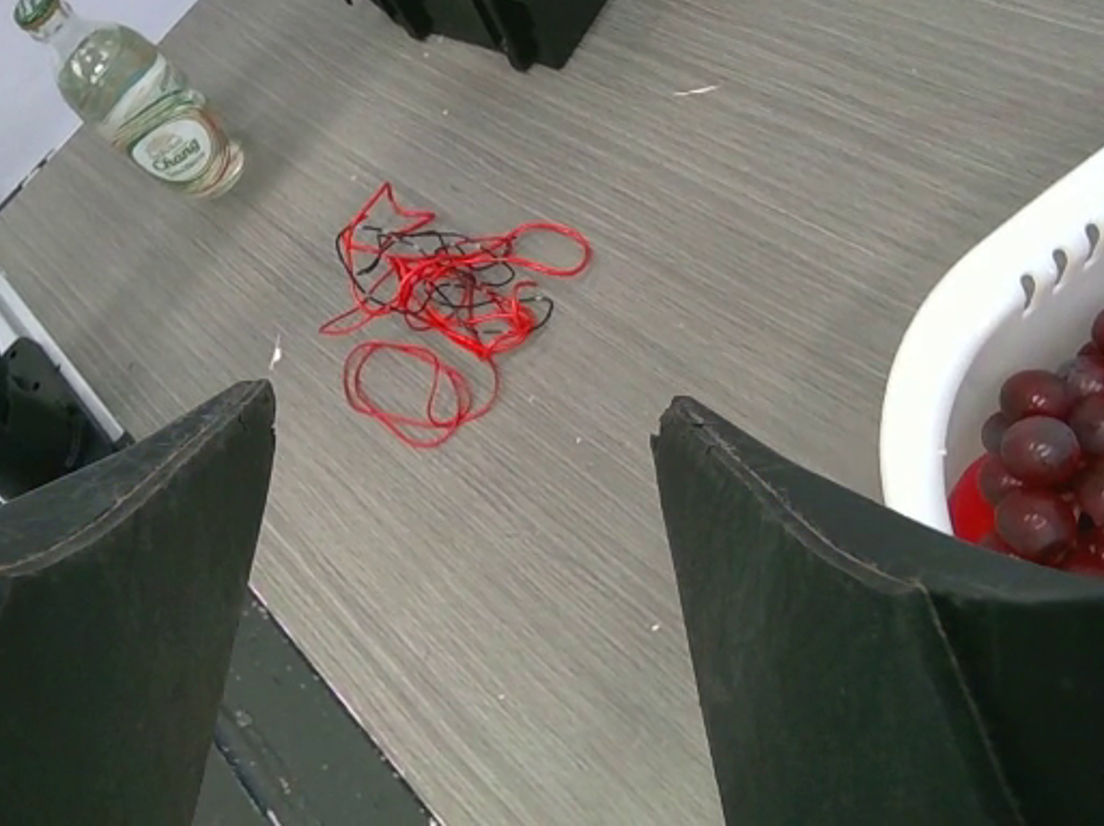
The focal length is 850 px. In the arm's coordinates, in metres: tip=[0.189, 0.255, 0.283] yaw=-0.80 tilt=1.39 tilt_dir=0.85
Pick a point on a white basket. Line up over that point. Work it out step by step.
White basket: pixel (1016, 308)
Where the gripper would land: (693, 621)
Offset right in the picture ≈ 0.122 m
Offset up in the picture ≈ 0.061 m
Picture right, in the arm's axes = (cos(yaw), sin(yaw)) = (cos(-0.80), sin(-0.80)) = (0.697, -0.717)
Picture up, in the arm's axes = (-sin(yaw), cos(yaw)) = (0.717, 0.697)
Move = offset right × picture right + offset up × picture up = 0.122 × (0.697, -0.717) + 0.061 × (0.717, 0.697) = (0.129, -0.045) m
Goal = tip + move = (0.189, 0.255) + (0.129, -0.045) = (0.318, 0.210) m
Length of the move = √(0.129² + (-0.045)²) = 0.137 m
Lined up before the move (within 0.02 m)? 0.137 ≥ 0.02, so no
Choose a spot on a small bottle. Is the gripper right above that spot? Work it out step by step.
Small bottle: pixel (117, 82)
Where the gripper would land: (693, 621)
Offset right in the picture ≈ -0.284 m
Offset up in the picture ≈ 0.298 m
Picture right, in the arm's axes = (cos(yaw), sin(yaw)) = (cos(-0.80), sin(-0.80)) = (0.697, -0.717)
Picture up, in the arm's axes = (-sin(yaw), cos(yaw)) = (0.717, 0.697)
Move = offset right × picture right + offset up × picture up = -0.284 × (0.697, -0.717) + 0.298 × (0.717, 0.697) = (0.016, 0.411) m
Goal = tip + move = (0.189, 0.255) + (0.016, 0.411) = (0.205, 0.666) m
Length of the move = √(0.016² + 0.411²) = 0.411 m
Lined up (within 0.02 m)? 0.411 ≥ 0.02, so no
